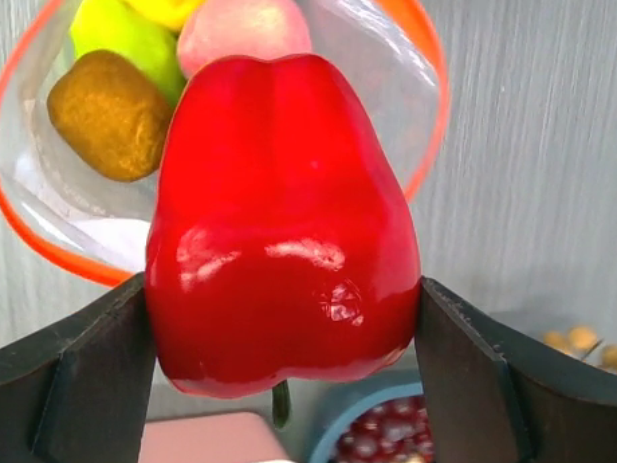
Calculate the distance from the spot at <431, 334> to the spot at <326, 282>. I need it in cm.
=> 3 centimetres.
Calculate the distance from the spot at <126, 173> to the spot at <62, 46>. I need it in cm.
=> 12 centimetres.
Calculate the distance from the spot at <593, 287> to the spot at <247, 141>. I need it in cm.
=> 56 centimetres.
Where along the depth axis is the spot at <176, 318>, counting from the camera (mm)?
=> 117 millimetres.
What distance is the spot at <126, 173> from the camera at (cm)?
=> 28 centimetres.
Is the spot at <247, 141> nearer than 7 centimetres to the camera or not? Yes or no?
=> No.
